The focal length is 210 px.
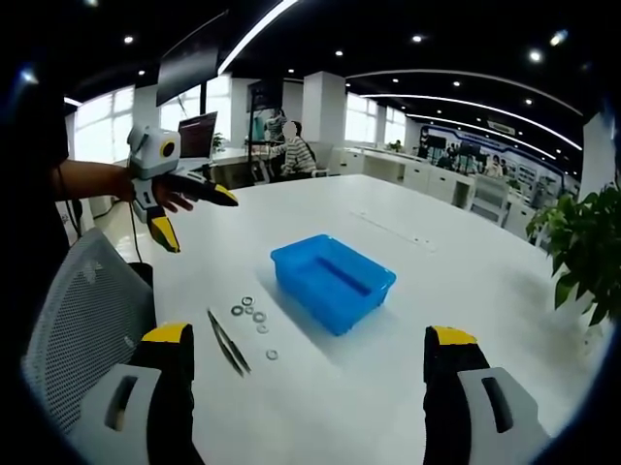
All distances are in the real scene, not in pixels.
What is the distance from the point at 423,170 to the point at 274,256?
103.41 inches

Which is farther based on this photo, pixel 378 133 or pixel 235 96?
pixel 378 133

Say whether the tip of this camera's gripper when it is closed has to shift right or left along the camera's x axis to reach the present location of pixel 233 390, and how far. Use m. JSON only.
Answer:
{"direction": "left", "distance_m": 0.090}

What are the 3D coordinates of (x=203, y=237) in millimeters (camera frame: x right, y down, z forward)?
(-267, 1, 456)

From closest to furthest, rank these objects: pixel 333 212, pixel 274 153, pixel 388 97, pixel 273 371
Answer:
1. pixel 273 371
2. pixel 333 212
3. pixel 274 153
4. pixel 388 97

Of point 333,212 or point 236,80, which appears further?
point 236,80

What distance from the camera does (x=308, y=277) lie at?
35.2 centimetres

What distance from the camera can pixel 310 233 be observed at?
0.502 metres

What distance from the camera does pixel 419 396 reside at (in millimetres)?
158

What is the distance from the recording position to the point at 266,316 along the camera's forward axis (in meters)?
0.272

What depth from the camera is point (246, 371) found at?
7.54 inches

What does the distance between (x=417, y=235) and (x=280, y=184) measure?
649 millimetres

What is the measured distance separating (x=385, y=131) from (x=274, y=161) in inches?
176.12

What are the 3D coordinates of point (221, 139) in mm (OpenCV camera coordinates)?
(-1435, -1554, 2786)

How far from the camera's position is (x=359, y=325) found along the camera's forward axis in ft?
0.867

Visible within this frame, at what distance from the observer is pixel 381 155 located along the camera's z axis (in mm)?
3188

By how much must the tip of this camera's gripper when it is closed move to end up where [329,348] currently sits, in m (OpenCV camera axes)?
(0.018, 0.078, 0.106)

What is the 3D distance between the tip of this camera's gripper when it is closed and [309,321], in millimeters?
155

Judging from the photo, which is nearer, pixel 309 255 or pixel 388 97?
pixel 309 255

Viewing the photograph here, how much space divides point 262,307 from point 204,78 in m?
0.924

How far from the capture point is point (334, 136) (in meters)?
4.107

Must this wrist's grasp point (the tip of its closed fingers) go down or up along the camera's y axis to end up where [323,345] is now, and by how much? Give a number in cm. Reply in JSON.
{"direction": "down", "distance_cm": 7.5}

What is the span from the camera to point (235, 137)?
3780 mm

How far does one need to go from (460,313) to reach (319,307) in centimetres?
25.2

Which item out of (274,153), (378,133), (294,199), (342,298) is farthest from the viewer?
(378,133)

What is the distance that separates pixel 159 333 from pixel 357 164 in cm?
335.3

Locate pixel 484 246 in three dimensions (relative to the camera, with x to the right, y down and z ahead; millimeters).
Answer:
(559, 30, 491)
